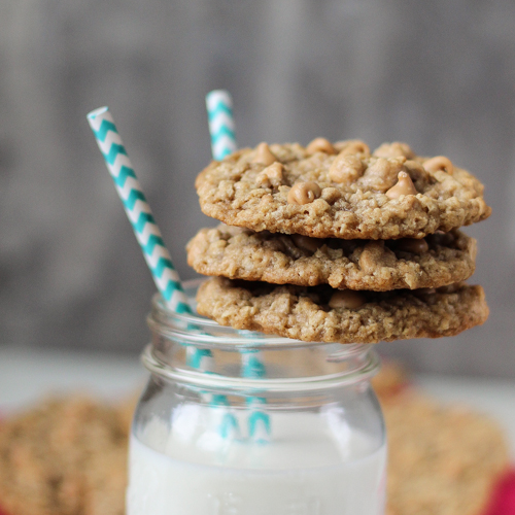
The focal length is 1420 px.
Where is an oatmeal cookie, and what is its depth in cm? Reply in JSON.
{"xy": [340, 191], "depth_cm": 40.4}
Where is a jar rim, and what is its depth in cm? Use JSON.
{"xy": [246, 342], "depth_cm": 43.3}
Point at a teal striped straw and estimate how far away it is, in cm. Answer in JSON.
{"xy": [220, 151], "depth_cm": 46.6}
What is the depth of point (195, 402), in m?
0.453
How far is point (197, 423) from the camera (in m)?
0.451
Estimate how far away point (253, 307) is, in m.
0.408
